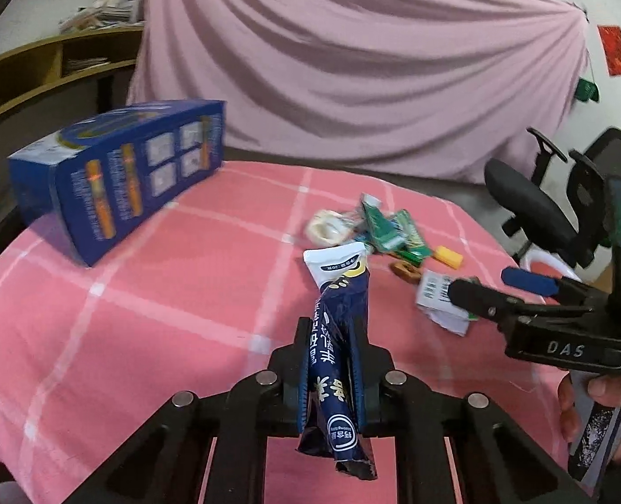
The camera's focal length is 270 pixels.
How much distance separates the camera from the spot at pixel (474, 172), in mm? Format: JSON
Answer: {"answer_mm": 979}
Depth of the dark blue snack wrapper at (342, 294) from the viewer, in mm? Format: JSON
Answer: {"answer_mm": 129}
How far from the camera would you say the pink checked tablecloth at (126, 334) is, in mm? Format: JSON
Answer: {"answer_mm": 114}
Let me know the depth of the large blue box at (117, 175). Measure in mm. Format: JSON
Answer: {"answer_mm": 136}
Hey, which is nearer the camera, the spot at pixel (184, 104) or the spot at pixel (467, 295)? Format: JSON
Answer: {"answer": "spot at pixel (467, 295)"}
